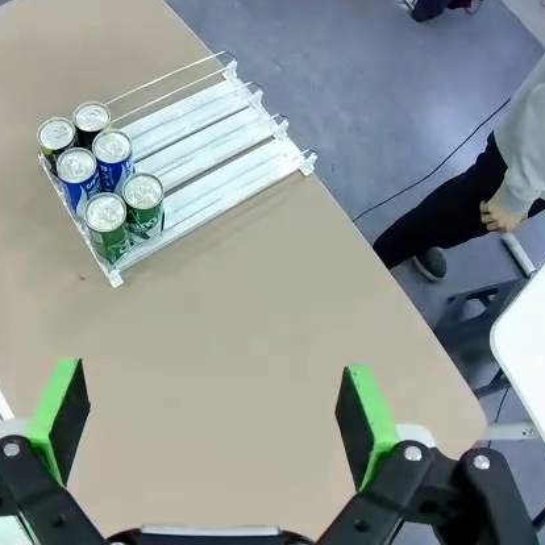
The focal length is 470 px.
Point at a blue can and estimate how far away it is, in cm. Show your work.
Position in the image: (113, 146)
Endpoints: (98, 164), (132, 160)
Size in pixels = sqrt((132 - 98)^2 + (164 - 160)^2) = 34 px
True size: about 4.5 cm
Distance from the camera = focal length * true size / size in pixels = 470 * 4.5 / 34 = 62.2 cm
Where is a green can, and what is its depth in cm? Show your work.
Position in the image: (107, 208)
Endpoints: (88, 231), (126, 227)
Size in pixels = sqrt((126 - 88)^2 + (231 - 227)^2) = 38 px
True size: about 4.7 cm
Distance from the camera = focal length * true size / size in pixels = 470 * 4.7 / 38 = 58.1 cm
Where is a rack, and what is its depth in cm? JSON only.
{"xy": [215, 149], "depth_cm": 76.5}
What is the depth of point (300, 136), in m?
1.874
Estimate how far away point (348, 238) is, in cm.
73.3
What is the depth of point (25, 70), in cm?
79.9
